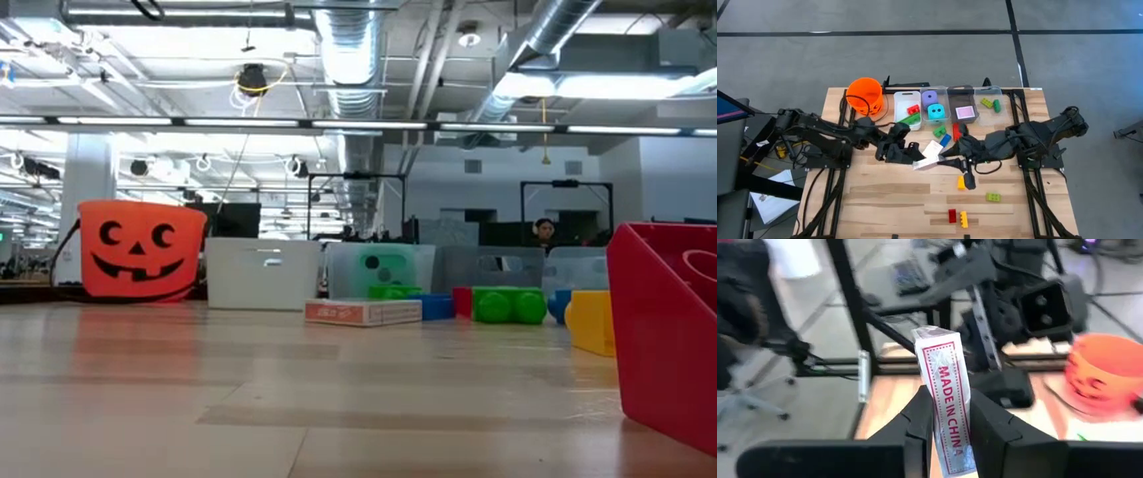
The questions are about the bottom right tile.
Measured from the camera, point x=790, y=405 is 1736 mm away.
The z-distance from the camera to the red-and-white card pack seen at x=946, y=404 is 93 mm.
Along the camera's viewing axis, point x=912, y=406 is 81 mm out.
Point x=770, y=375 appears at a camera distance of 1992 mm.
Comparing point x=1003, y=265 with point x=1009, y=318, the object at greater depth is point x=1003, y=265.
